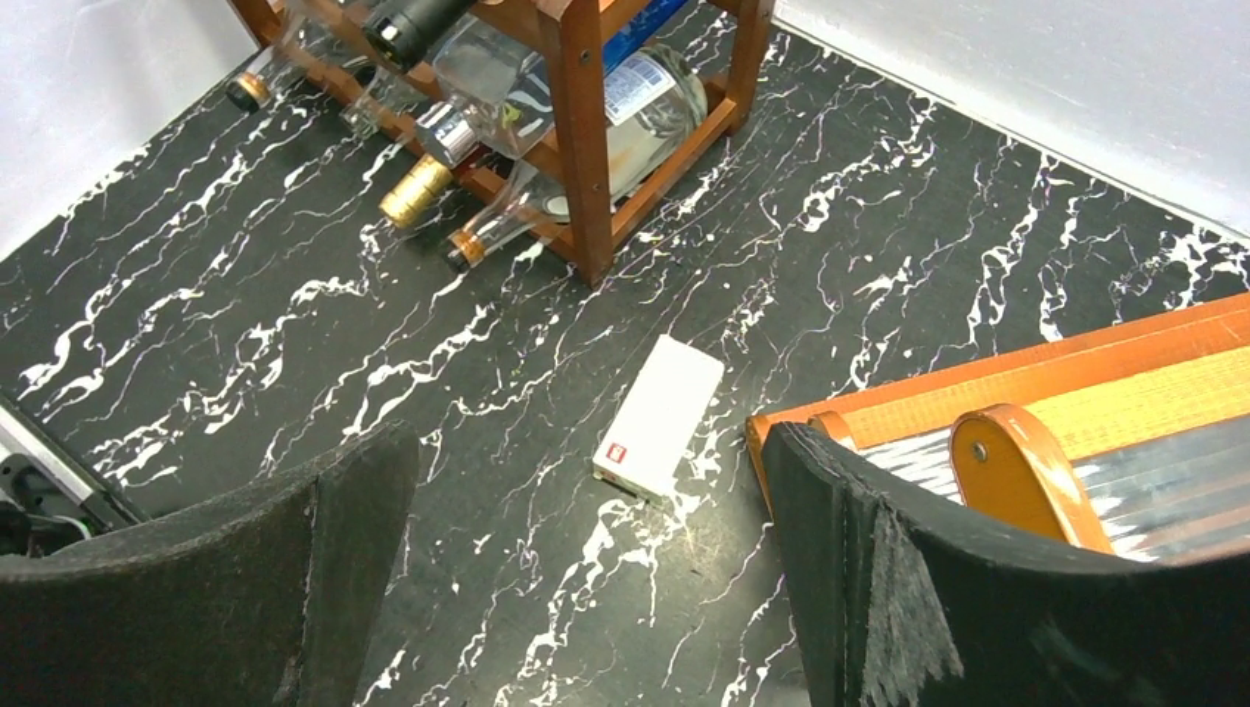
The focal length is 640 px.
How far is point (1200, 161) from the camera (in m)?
0.541
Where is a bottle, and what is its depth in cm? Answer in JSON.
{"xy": [658, 99], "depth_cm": 52.0}
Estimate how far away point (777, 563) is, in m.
0.456
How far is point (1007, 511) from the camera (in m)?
0.185
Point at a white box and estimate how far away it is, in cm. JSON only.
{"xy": [662, 411], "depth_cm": 46.2}
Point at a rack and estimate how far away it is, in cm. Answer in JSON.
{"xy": [566, 44], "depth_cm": 31.1}
